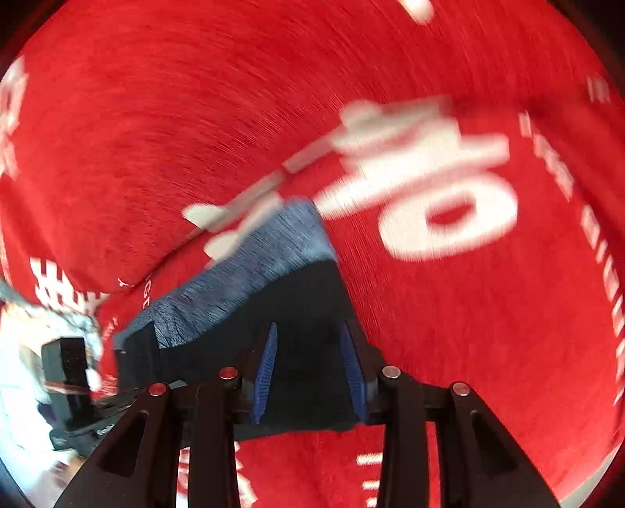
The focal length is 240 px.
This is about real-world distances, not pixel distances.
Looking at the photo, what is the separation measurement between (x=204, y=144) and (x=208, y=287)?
14.0 centimetres

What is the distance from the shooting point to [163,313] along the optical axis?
0.877 feet

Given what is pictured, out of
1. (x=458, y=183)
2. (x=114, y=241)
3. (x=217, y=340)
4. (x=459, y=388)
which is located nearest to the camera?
(x=459, y=388)

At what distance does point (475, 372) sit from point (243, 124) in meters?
0.271

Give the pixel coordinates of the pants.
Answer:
(305, 312)

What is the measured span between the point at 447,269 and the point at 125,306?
23.90 inches

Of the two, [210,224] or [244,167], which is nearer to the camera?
[244,167]

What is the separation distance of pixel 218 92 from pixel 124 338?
0.464m

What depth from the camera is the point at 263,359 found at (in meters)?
0.090

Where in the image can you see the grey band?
(254, 266)

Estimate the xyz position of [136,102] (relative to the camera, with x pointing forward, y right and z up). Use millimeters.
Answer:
(126, -141, 137)

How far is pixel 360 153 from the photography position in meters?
0.226

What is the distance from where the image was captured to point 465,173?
0.170 metres

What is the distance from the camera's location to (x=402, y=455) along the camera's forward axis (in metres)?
0.044

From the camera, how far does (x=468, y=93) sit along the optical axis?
15.2 cm

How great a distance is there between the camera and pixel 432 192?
181mm

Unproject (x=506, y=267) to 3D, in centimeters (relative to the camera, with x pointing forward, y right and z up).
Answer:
(13.8, 15.7, -0.1)

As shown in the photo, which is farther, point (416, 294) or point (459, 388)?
point (416, 294)

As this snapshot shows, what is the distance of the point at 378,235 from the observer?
0.646ft
